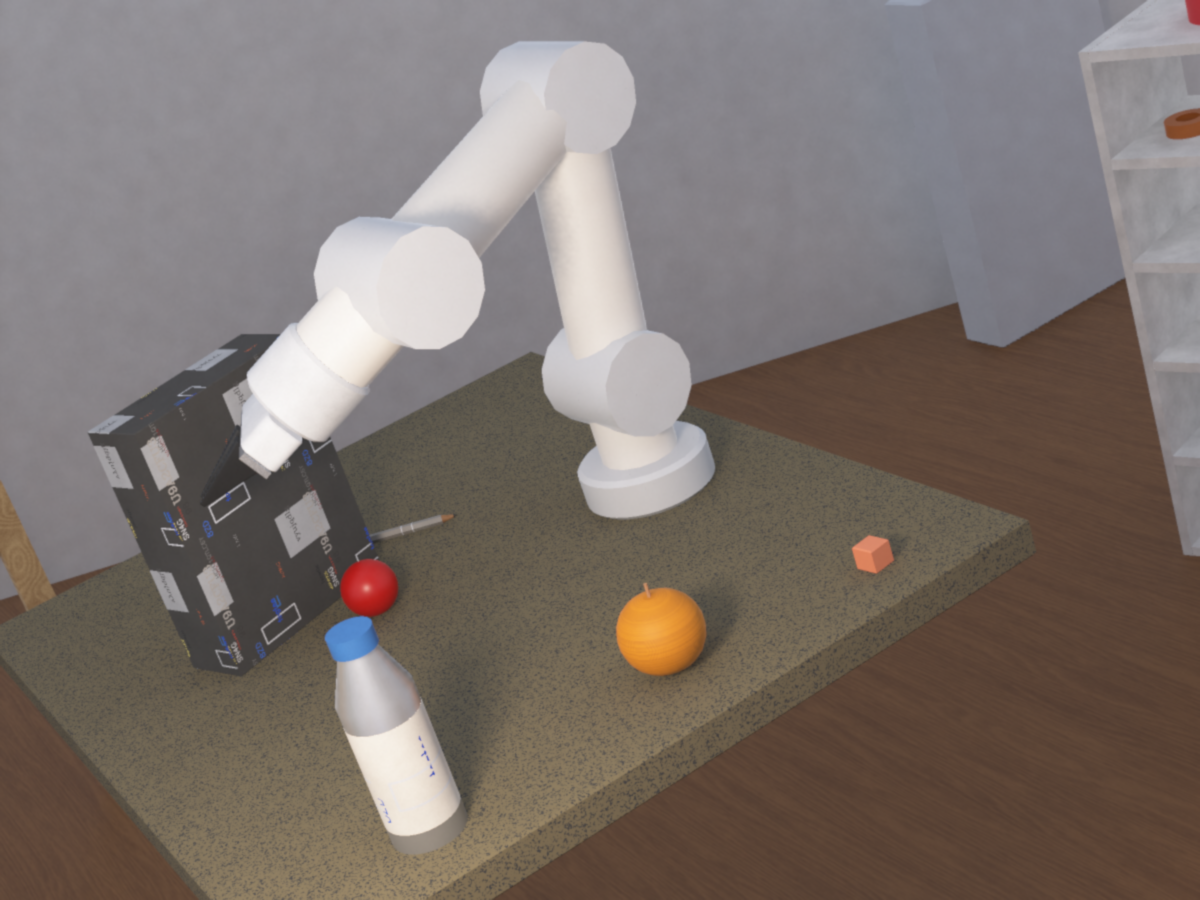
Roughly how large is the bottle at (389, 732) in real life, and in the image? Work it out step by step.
Physical span ≈ 15.7 cm
Endpoints: (344, 621), (437, 848)
Span in pixels = √((437 − 344)² + (848 − 621)²) = 245 px
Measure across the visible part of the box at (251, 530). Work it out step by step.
Physical span ≈ 22.4 cm
Endpoints: (181, 373), (297, 631)
Span in pixels = √((297 − 181)² + (631 − 373)²) = 283 px
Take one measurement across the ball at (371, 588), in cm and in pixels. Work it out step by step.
Physical span ≈ 4.4 cm
Endpoints: (340, 588), (397, 588)
Span in pixels = 397 − 340 = 57 px
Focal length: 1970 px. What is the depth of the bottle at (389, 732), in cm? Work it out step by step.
Depth = focal length × physical span ÷ span in pixels = 1970 × 15.7 ÷ 245 = 126.2 cm
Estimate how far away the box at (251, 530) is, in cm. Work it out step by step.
Depth = focal length × physical span ÷ span in pixels = 1970 × 22.4 ÷ 283 = 155.9 cm
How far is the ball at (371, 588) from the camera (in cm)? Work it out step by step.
Depth = focal length × physical span ÷ span in pixels = 1970 × 4.4 ÷ 57 = 152.1 cm
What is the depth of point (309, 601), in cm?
157.9
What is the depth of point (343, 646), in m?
1.184
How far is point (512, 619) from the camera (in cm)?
147.9
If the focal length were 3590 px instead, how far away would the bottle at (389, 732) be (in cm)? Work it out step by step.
Depth = focal length × physical span ÷ span in pixels = 3590 × 15.7 ÷ 245 = 230.1 cm
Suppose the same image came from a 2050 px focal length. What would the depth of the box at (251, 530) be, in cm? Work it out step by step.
Depth = focal length × physical span ÷ span in pixels = 2050 × 22.4 ÷ 283 = 162.3 cm
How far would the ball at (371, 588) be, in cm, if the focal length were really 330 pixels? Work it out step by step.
Depth = focal length × physical span ÷ span in pixels = 330 × 4.4 ÷ 57 = 25.5 cm
